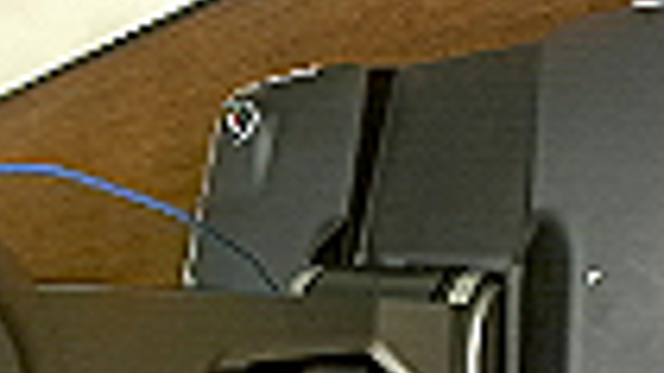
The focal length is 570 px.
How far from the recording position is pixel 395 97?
0.64m

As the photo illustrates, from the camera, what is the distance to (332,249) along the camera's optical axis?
0.58 metres

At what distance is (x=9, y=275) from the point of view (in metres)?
0.15

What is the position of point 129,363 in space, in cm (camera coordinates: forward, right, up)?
(19.6, -6.7, -5.9)

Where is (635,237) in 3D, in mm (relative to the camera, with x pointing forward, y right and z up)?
(409, 230, -38)

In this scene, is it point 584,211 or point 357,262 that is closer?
point 584,211

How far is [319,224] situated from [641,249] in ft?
1.03

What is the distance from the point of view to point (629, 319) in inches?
15.46

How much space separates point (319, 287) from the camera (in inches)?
18.29

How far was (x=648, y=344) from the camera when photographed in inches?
14.97

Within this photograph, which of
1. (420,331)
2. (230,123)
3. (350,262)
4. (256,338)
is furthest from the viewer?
(230,123)

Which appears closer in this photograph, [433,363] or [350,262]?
[433,363]

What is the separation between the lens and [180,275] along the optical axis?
845 millimetres

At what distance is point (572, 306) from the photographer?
41.5cm

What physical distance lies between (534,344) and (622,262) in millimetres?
92

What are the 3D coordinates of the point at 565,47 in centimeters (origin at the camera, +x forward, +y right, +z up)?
(48.9, 20.4, 12.2)

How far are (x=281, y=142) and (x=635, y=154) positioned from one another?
1.259 feet

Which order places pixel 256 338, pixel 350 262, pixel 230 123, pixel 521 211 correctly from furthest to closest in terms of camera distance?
pixel 230 123 > pixel 350 262 > pixel 521 211 > pixel 256 338

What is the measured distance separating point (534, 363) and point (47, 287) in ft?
1.13

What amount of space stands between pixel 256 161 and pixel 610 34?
402 mm

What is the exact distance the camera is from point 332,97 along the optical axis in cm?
64.7

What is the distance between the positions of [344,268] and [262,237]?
0.624 feet
